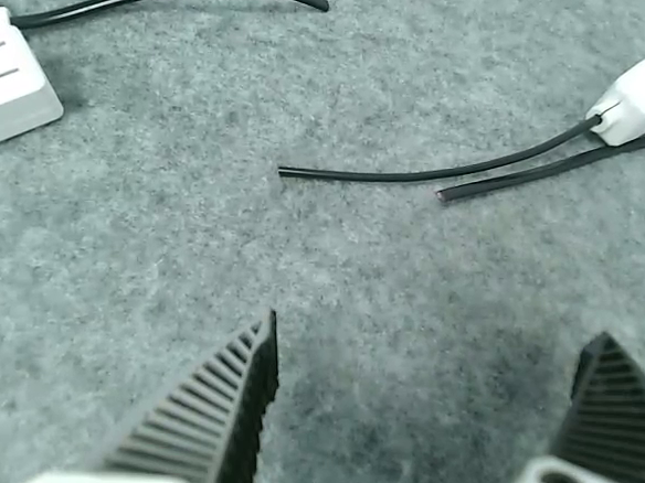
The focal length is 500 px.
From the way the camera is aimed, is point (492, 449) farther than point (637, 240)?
No

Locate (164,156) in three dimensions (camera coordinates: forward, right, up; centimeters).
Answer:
(18.5, -5.9, 3.2)

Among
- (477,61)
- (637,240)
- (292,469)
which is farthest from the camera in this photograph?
(477,61)

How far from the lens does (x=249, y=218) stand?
0.590 ft

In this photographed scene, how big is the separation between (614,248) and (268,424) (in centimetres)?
14.8

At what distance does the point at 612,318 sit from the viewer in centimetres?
18.3

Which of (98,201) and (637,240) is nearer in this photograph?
(98,201)

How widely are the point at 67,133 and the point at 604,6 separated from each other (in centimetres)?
25.8

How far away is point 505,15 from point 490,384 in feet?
0.568

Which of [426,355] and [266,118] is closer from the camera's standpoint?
[426,355]

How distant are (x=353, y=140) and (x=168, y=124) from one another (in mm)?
72

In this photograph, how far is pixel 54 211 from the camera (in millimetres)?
172

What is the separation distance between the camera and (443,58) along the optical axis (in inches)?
8.72

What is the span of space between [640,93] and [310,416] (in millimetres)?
171

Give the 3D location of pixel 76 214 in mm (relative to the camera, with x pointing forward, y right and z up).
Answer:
(172, -84, 9)

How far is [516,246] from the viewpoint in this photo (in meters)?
0.189

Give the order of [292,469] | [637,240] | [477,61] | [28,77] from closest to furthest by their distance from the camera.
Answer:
[292,469]
[28,77]
[637,240]
[477,61]

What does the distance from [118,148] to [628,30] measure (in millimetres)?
246

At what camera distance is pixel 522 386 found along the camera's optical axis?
16.9 centimetres

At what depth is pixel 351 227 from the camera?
0.602 ft

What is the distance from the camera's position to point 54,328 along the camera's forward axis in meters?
0.157

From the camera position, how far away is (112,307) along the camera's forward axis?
0.531 ft

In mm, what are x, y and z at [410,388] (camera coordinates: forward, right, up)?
(164, 29, -49)
